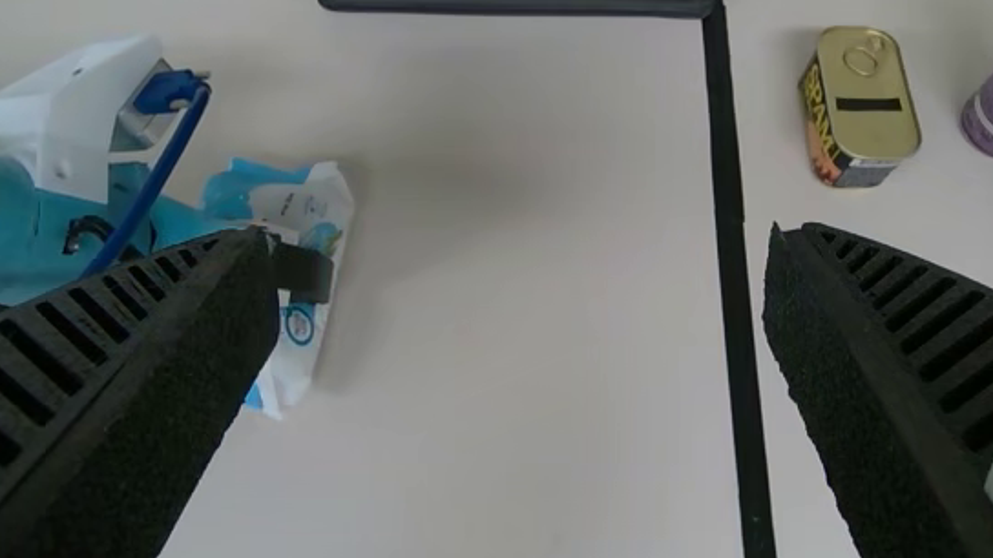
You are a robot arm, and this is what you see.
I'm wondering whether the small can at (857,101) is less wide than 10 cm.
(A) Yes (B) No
A
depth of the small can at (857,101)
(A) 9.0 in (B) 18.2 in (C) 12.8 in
B
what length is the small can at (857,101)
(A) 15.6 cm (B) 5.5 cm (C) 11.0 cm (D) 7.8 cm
C
